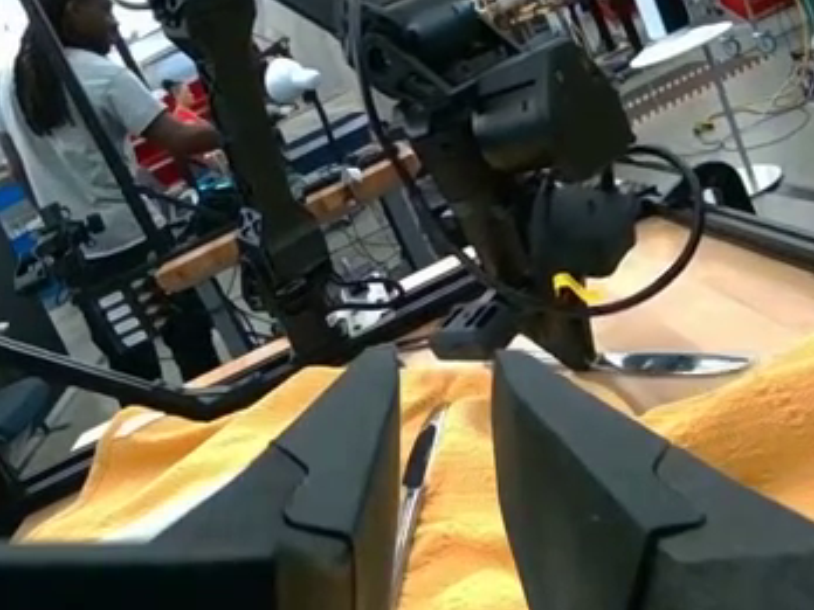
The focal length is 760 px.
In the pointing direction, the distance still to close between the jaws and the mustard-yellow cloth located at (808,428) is 0.19 meters.
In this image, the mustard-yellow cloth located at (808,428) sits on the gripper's right.
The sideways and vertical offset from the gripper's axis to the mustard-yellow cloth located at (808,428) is 0.18 meters right and 0.14 meters down.
